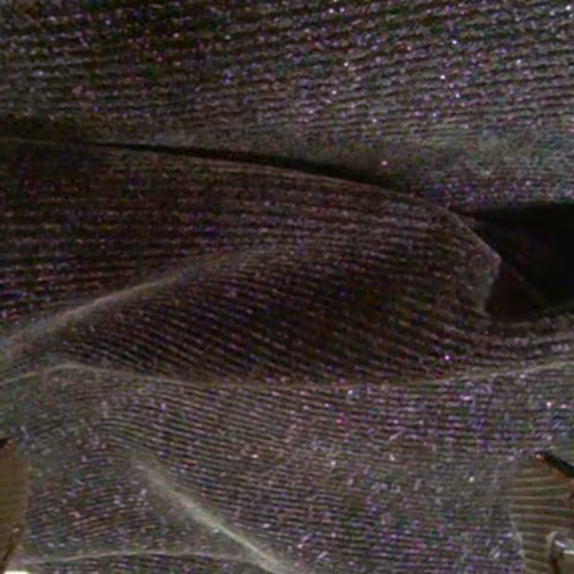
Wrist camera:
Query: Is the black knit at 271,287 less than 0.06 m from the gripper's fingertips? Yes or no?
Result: Yes
